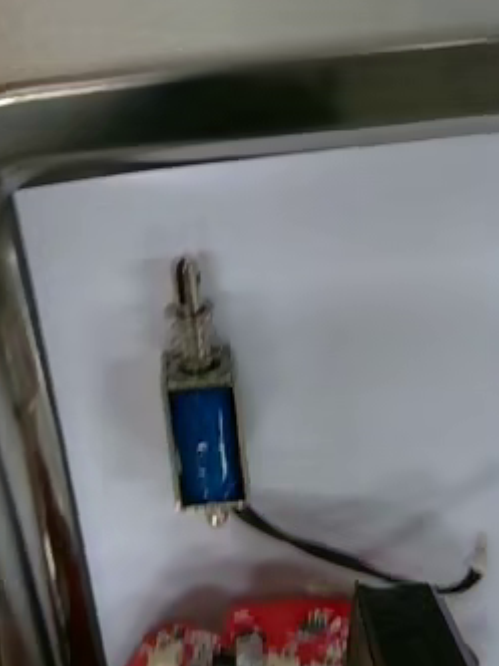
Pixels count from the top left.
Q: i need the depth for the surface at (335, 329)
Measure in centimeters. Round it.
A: 17 centimeters
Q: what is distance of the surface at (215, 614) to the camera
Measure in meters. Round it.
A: 0.20 meters
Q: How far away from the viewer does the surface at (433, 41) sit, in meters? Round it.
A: 0.14 meters
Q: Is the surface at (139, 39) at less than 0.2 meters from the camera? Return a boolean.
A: True
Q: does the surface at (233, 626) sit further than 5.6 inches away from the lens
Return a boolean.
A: True
